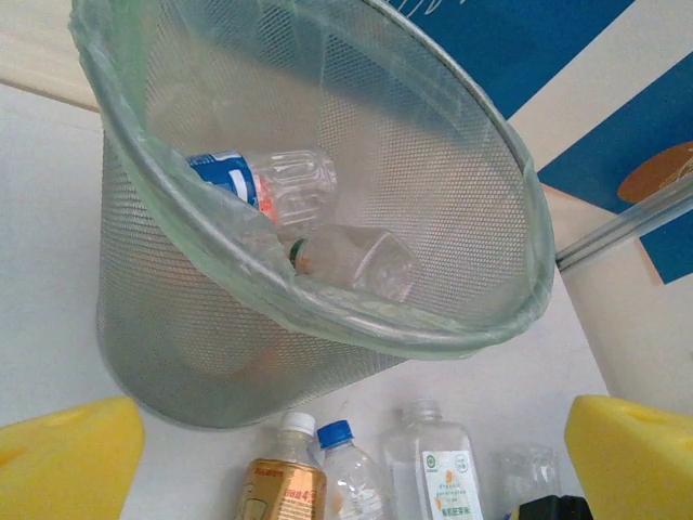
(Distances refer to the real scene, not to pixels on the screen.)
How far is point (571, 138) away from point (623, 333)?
39.9cm

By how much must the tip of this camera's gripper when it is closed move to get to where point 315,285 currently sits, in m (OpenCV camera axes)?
(-0.012, -0.026, 0.050)

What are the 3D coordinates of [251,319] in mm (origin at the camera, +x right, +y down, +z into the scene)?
(-39, 24, 174)

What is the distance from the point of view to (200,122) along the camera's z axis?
31.2 centimetres

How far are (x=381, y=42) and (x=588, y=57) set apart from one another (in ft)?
1.021

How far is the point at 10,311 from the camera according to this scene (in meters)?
0.331

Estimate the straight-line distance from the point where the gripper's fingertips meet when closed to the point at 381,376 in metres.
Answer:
0.402

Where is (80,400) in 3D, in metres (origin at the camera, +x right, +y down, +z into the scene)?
(-0.206, 0.109, 0.325)

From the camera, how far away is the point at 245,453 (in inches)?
14.48

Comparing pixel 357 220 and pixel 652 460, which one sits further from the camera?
pixel 357 220

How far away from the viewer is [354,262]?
325 millimetres

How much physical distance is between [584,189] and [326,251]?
0.531 m

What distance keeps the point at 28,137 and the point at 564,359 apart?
0.769m

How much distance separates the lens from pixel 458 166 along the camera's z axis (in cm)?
32.2

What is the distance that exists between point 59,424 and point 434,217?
293 mm

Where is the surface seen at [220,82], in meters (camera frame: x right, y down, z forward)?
(-0.089, -0.124, 0.297)

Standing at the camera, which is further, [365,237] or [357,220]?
[357,220]

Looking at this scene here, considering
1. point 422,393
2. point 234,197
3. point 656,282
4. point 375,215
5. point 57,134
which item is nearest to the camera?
point 234,197

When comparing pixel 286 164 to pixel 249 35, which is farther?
pixel 286 164

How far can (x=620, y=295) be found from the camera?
30.80 inches

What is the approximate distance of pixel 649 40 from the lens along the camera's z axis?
0.470m

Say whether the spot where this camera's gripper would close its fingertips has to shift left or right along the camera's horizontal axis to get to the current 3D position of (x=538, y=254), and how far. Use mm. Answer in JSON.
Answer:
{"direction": "right", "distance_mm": 107}

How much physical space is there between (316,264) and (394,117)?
14.1 cm

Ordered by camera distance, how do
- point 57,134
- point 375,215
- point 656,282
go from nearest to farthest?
point 375,215 < point 57,134 < point 656,282

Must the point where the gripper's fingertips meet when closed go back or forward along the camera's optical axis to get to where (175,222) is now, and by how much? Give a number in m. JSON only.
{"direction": "forward", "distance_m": 0.042}

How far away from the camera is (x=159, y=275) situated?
0.177 metres

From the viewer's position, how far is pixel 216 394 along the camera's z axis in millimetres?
266
